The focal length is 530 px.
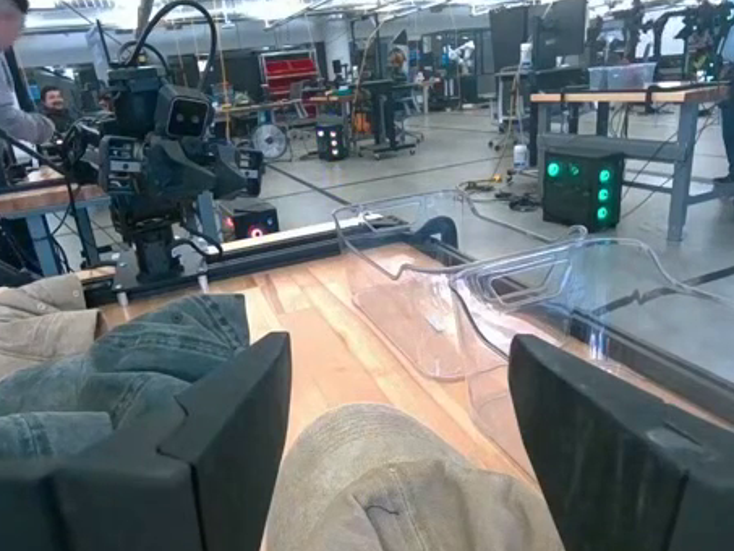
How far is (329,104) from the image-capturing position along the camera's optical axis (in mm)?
4799

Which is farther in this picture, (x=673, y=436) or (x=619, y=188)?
(x=619, y=188)

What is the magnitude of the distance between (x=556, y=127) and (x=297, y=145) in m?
2.350

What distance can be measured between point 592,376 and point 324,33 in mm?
5063

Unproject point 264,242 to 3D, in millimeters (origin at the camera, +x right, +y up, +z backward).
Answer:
(-162, 53, -830)

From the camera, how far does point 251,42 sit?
4556 mm

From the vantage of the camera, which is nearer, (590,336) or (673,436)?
(673,436)

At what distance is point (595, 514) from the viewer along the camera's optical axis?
0.077 meters

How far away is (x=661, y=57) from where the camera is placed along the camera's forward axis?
9.334 ft

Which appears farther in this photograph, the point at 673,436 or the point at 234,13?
the point at 234,13

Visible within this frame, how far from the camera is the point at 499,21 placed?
3.486 metres

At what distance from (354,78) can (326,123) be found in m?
0.484

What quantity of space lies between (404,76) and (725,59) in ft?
8.512

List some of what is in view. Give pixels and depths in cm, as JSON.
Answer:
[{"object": "table", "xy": [324, 334], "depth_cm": 55.2}]

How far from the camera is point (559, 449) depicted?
0.087 meters

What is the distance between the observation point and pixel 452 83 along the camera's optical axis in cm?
488.5

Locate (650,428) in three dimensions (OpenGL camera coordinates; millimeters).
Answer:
(36, -20, -68)

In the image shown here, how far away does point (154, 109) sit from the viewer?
1.915ft
